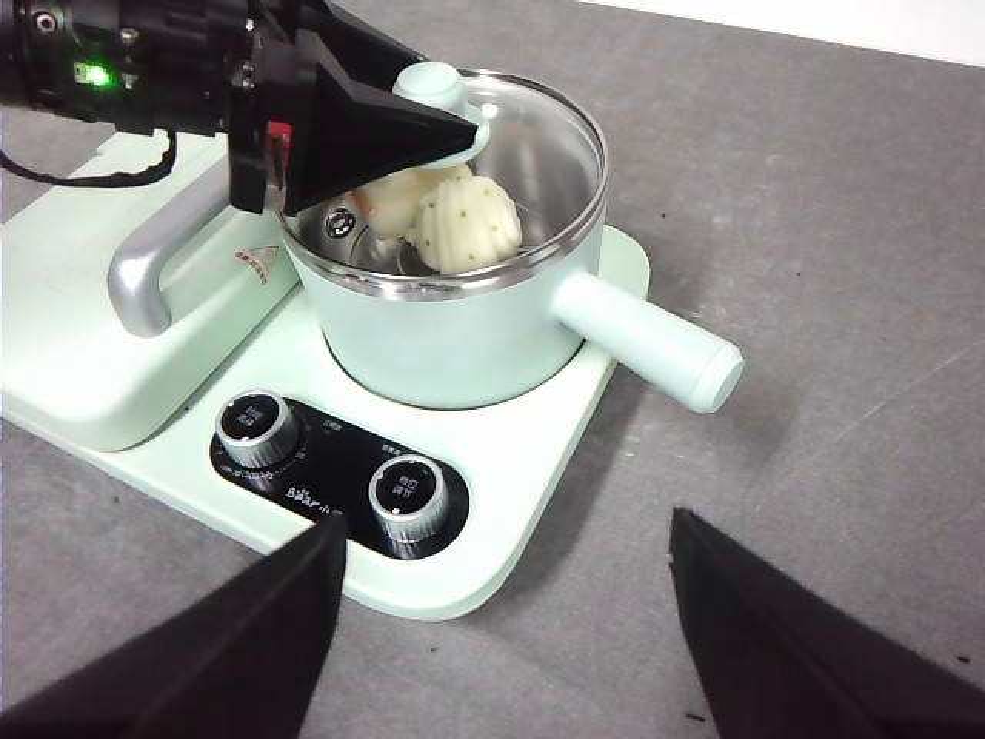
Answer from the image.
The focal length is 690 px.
Which direction and how far sideways to align the fingertips with the pot near x=448, y=330? Reply in plain English. -> The lateral offset of the pot near x=448, y=330 from the gripper fingertips is 25 mm to the left.
Project the fingertip-to-pot near x=448, y=330 vector onto the approach axis: how long is it? Reply in plain English. -> For the fingertips to be even with the pot near x=448, y=330, the arm must advance 181 mm.
